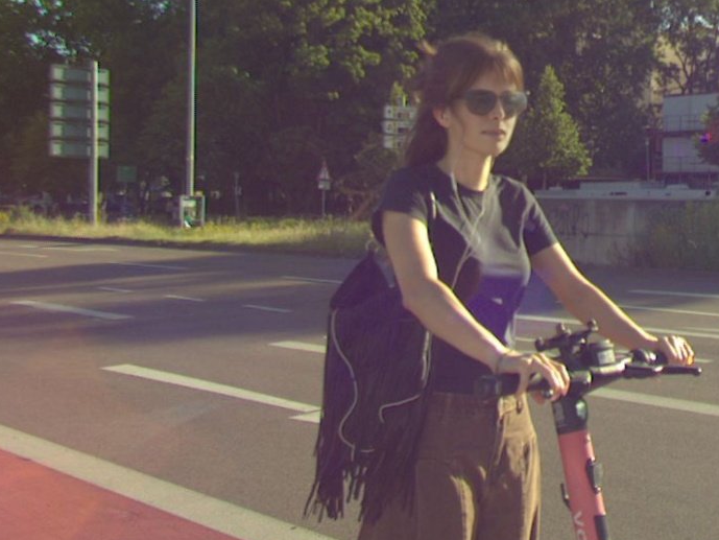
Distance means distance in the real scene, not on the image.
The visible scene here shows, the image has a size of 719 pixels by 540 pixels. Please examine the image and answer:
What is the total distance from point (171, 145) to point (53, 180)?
19593 millimetres

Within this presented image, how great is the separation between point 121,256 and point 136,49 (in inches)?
2406

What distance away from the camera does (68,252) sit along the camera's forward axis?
92.1 ft

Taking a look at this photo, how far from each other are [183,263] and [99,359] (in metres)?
12.8

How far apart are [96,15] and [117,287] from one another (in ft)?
215

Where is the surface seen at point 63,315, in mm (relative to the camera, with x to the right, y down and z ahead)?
(-3419, 478, 13762)

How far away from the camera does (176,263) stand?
22.7 m

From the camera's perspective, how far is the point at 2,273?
71.5 feet

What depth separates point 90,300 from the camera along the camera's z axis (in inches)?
613

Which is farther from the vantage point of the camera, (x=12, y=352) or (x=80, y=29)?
(x=80, y=29)

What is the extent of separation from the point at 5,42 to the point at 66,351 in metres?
81.5

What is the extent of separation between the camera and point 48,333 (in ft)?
40.0

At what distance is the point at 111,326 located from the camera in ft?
40.5

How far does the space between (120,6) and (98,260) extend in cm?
6007

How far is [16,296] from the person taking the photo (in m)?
16.7

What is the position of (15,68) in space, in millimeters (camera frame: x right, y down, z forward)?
(-25414, -15232, 86324)

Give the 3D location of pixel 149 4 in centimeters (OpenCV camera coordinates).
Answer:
(-1485, -1914, 8053)

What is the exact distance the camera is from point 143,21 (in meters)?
80.7

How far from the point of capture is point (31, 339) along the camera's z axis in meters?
11.6
